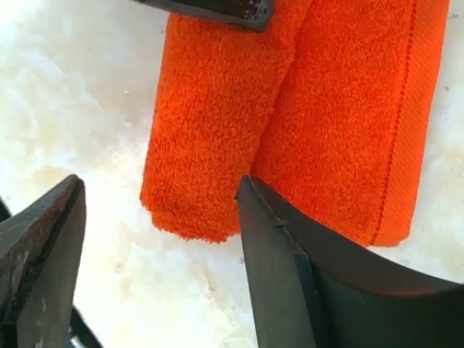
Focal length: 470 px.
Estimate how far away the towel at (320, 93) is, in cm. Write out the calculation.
Actual span ≈ 11.6 cm
Edge pixels: (161, 69), (429, 111)
Span in pixels = √((429 − 161)² + (111 − 69)²) = 271 px
Distance from the camera = focal length × actual span / span in pixels = 470 × 11.6 / 271 = 20.1 cm
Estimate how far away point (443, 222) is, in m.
0.219
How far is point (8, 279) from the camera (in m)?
0.077
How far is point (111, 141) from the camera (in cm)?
23.7
